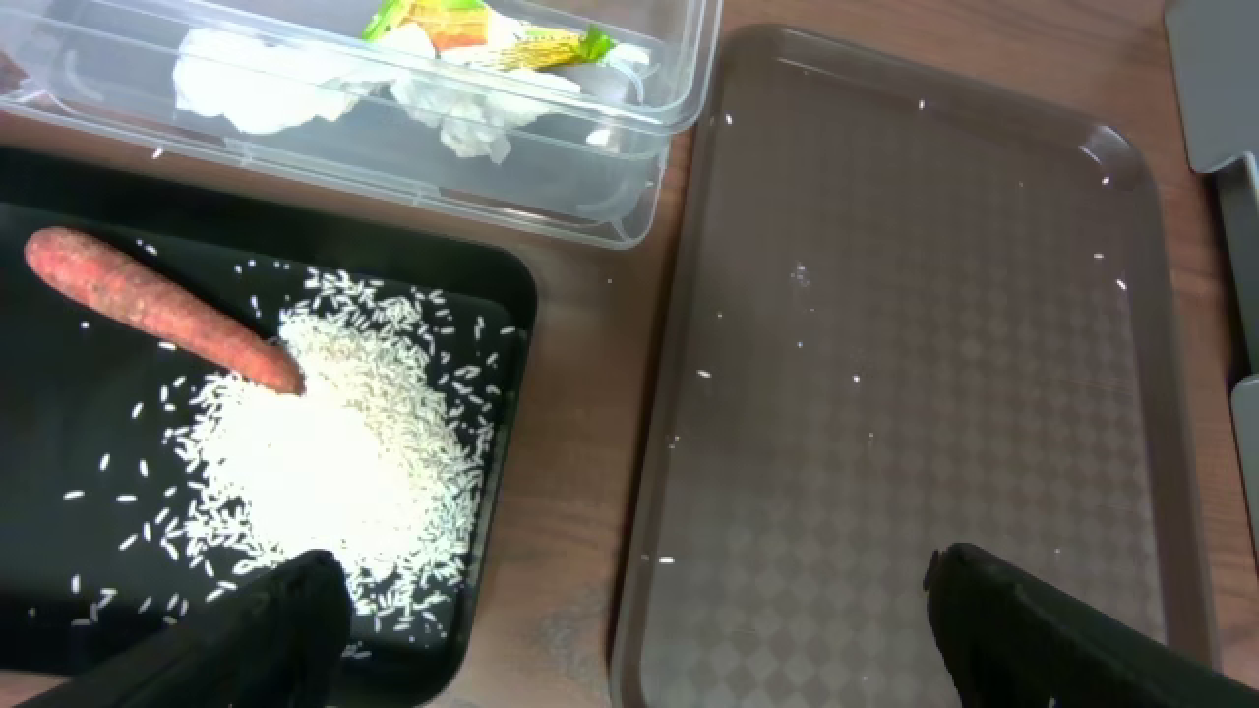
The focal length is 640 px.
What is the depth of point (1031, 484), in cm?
34.0
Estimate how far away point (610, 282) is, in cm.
33.3
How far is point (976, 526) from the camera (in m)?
0.33
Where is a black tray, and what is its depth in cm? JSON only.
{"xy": [516, 374], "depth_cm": 30.7}
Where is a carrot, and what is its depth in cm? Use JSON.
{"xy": [168, 327], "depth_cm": 26.7}
